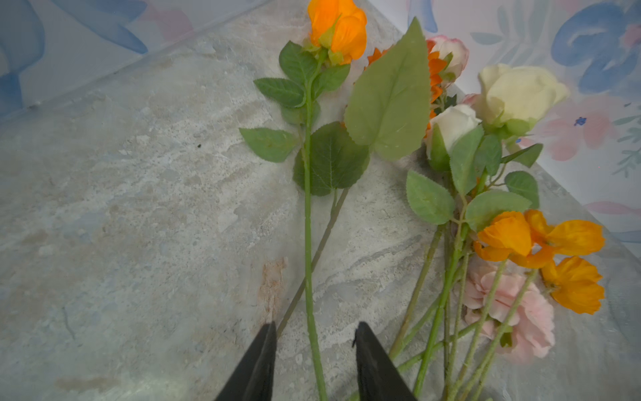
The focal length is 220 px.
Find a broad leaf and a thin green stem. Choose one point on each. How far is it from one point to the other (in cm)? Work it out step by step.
Broad leaf: at (388, 107), depth ≈ 19.2 cm
Thin green stem: at (395, 350), depth ≈ 18.2 cm
Difference in the image plane ≈ 18.8 cm
Depth difference = 19.2 - 18.2 = 1.0 cm
Distance = √(difference in the image plane² + depth difference²) = √(18.8² + 1.0²) = 18.8 cm
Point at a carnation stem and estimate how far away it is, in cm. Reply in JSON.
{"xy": [488, 301], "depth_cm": 18.8}
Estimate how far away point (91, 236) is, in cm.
14.5
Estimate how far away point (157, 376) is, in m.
0.134
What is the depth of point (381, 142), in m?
0.199
